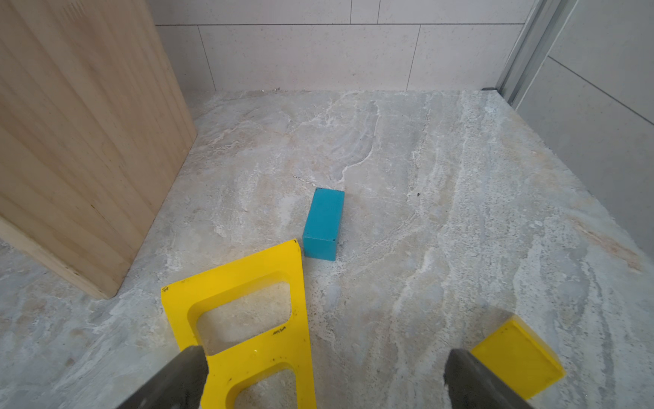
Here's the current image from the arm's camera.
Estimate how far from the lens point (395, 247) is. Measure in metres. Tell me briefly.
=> The scene depth at point (395, 247) is 0.209 m.
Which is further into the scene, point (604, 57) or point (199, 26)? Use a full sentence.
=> Comparing point (604, 57) with point (199, 26), the object at greater depth is point (199, 26).
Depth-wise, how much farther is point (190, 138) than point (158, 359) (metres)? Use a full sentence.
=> The depth gap between point (158, 359) and the farther point (190, 138) is 0.140 m.
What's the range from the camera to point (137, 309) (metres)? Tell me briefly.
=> In camera coordinates, point (137, 309) has a depth of 0.175 m.
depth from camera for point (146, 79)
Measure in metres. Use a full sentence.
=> The estimated depth of point (146, 79) from the camera is 0.221 m.
